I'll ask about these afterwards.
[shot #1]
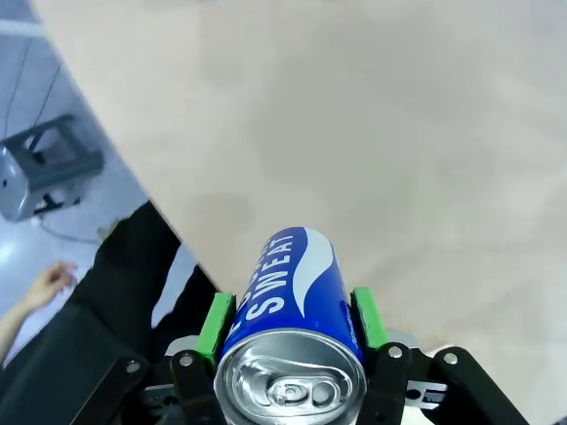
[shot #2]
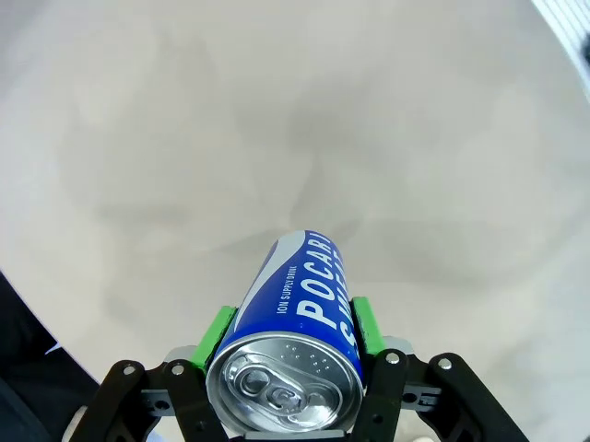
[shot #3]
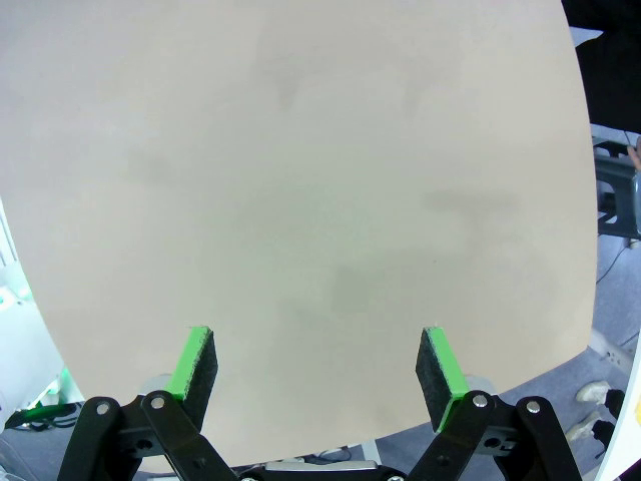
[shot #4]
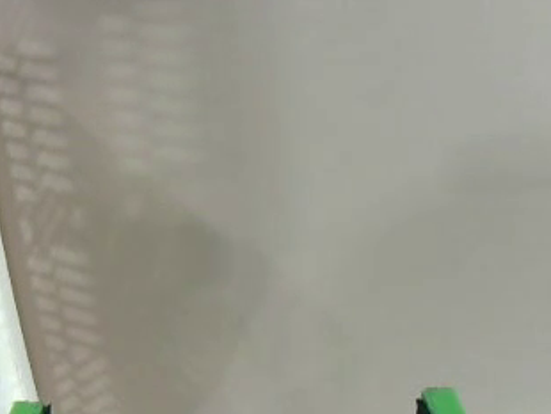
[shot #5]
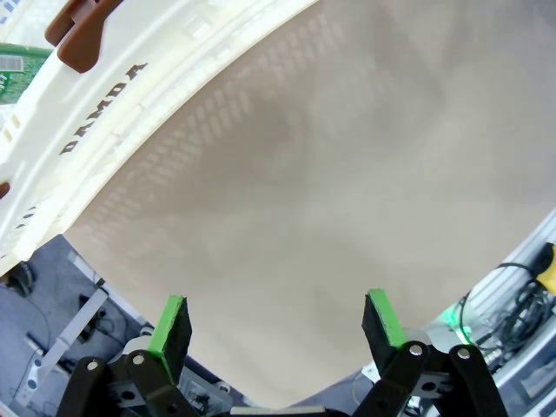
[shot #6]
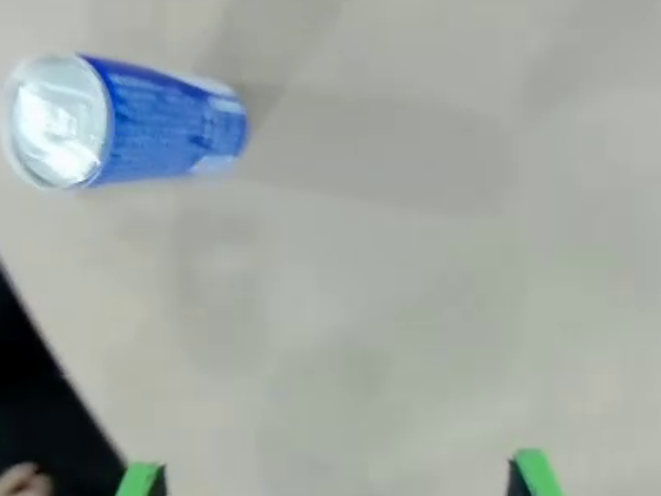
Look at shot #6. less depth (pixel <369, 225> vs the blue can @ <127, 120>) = blue can @ <127, 120>
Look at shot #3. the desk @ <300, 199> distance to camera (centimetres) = 28.5
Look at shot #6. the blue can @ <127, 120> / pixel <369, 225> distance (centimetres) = 14.4
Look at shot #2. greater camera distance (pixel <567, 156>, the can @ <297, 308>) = pixel <567, 156>
